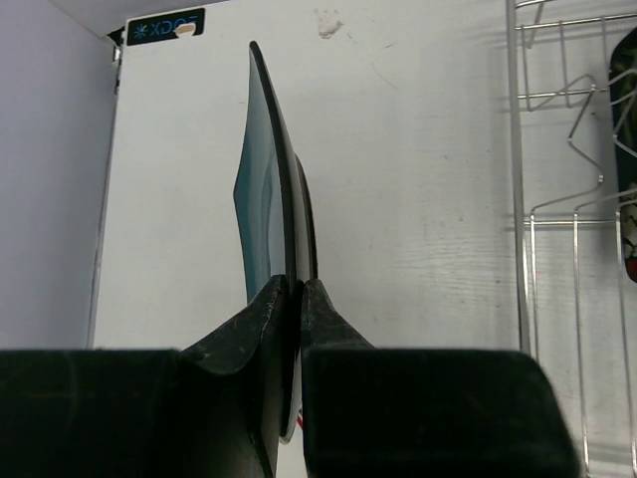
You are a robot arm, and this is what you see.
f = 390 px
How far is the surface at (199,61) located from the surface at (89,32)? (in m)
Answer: I'd say 0.177 m.
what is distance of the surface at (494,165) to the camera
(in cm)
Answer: Looks like 35.1 cm.
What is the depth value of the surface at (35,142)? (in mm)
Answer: Roughly 435 mm.
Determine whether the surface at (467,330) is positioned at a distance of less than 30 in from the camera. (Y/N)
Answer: Y.
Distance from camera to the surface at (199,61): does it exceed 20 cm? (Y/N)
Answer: Y.
